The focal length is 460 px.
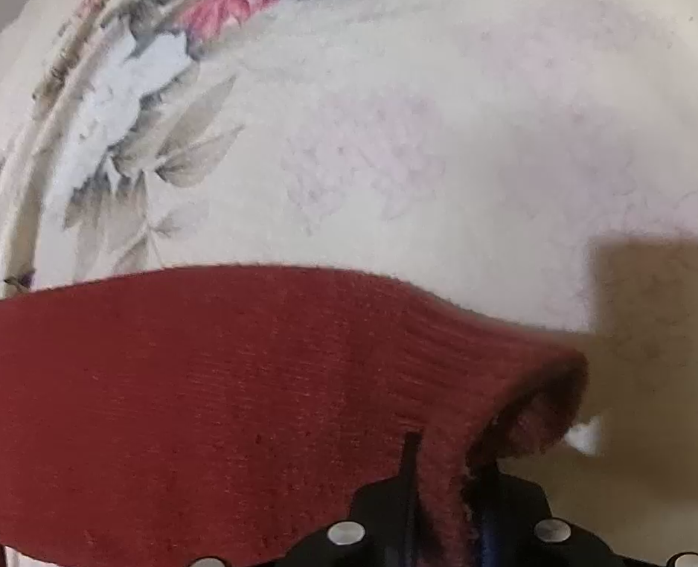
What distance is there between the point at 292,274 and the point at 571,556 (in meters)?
0.12

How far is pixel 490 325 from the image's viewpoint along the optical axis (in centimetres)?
12.5

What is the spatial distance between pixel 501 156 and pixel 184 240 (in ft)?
0.44

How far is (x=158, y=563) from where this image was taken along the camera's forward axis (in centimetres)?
13.6

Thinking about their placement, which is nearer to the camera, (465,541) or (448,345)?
(465,541)

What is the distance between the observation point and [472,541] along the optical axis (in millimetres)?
82

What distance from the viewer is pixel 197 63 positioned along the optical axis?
0.24 m

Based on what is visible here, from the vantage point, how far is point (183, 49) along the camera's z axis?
25.5 centimetres

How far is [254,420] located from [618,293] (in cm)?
11.7

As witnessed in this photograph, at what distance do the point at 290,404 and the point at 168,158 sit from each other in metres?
0.15

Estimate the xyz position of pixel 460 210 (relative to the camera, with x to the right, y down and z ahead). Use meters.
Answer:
(0.036, -0.024, 0.146)

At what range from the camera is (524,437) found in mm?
103

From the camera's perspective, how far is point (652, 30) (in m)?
0.12

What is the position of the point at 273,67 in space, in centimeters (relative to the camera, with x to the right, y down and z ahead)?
(-4.1, -10.6, 20.7)

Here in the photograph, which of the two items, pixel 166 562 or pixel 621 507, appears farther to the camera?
pixel 166 562

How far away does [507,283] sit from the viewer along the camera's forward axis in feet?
0.43

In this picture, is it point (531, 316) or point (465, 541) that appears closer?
point (465, 541)

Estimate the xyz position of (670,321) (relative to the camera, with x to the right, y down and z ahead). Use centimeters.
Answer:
(9.0, 0.9, 10.6)

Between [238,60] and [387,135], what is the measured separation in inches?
4.48

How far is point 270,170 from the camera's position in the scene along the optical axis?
186 mm

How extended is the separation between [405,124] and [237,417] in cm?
11.9

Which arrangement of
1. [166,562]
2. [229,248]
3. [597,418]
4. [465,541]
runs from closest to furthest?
[465,541] < [597,418] < [166,562] < [229,248]

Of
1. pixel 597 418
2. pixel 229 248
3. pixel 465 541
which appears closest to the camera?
pixel 465 541
